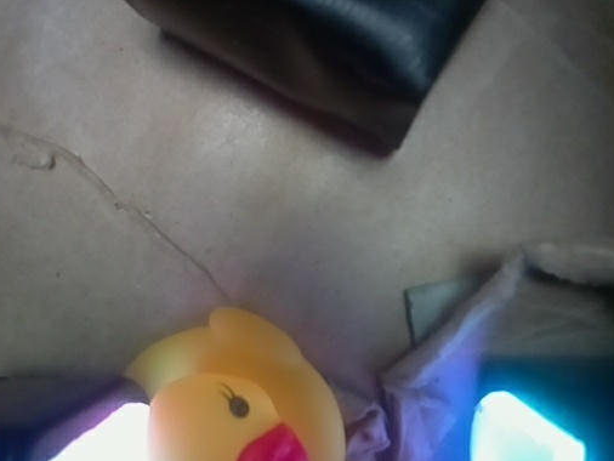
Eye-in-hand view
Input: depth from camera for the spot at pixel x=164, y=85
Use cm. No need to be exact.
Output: Maybe 7 cm.
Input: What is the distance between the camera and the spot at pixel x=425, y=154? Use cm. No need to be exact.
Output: Maybe 6 cm.
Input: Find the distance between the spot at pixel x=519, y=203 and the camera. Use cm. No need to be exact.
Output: It's about 6 cm away.
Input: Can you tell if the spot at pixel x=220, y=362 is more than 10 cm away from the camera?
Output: Nope.
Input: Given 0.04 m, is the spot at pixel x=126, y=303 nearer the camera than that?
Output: Nope.
